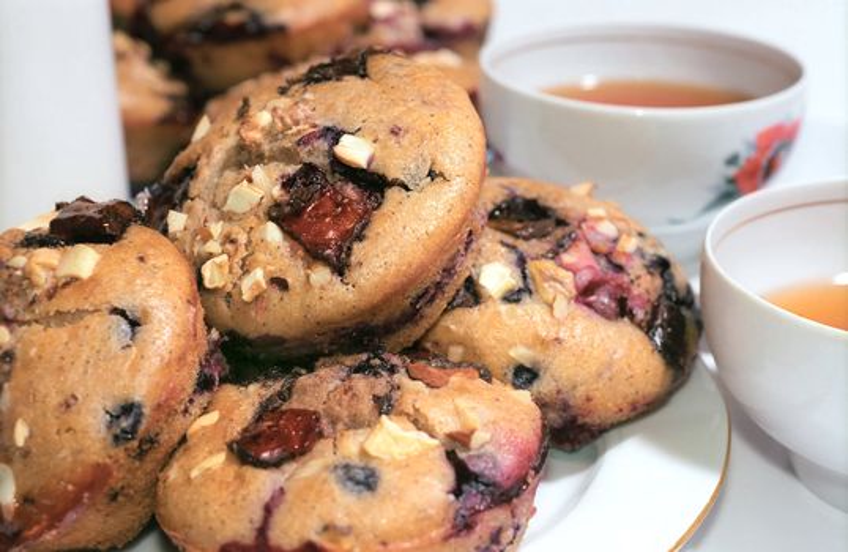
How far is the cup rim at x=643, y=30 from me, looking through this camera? It's 49.2 cm away.
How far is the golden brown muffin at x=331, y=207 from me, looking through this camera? It's 35.2 cm away.
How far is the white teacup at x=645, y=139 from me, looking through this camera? It's 43.0 cm away.
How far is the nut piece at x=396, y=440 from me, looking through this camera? It's 32.4 cm away.
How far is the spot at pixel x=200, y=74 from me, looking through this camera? It's 50.0 cm away.
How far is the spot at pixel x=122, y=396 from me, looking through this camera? It's 33.1 cm away.
